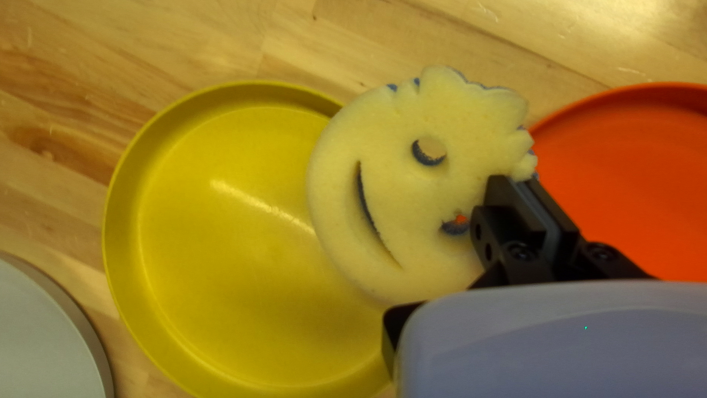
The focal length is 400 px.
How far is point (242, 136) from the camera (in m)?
0.283
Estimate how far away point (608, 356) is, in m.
0.066
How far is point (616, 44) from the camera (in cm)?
24.9
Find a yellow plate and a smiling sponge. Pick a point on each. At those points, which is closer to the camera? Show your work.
Yellow plate: pixel (214, 243), depth ≈ 30.3 cm
Smiling sponge: pixel (390, 199), depth ≈ 16.6 cm
Comparison: 16.6 < 30.3
Closer: smiling sponge
